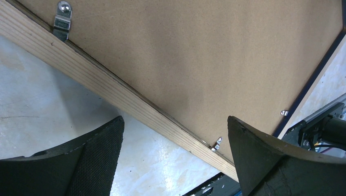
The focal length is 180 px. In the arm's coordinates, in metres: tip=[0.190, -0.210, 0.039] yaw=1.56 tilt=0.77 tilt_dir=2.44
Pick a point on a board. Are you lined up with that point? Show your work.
Board: pixel (196, 53)
Spot straight below the gripper: (163, 112)
Error right in the picture ≈ 0.034 m
Error up in the picture ≈ 0.053 m
Picture right, in the arm's axes = (cos(yaw), sin(yaw)) = (cos(1.56), sin(1.56)) = (0.011, 1.000)
Picture up, in the arm's axes = (-sin(yaw), cos(yaw)) = (-1.000, 0.011)
Move = error right × picture right + error up × picture up = 0.034 × (0.011, 1.000) + 0.053 × (-1.000, 0.011) = (-0.053, 0.035) m
Target = tip + move = (0.190, -0.210) + (-0.053, 0.035) = (0.137, -0.175) m
Length of the move = √((-0.053)² + 0.035²) = 0.064 m
Lined up (within 0.02 m)? 0.064 ≥ 0.02, so no
